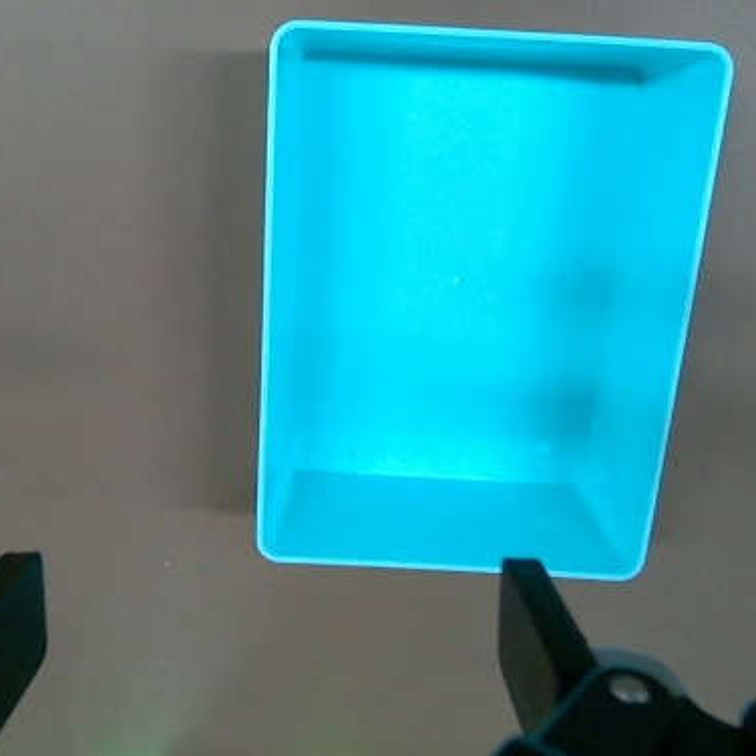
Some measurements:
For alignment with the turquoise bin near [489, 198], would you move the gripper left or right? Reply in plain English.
Right, judging by the image.

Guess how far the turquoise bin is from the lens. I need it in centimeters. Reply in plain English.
Around 52.2 centimetres.

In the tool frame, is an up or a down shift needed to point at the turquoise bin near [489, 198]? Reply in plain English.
The gripper should go up.

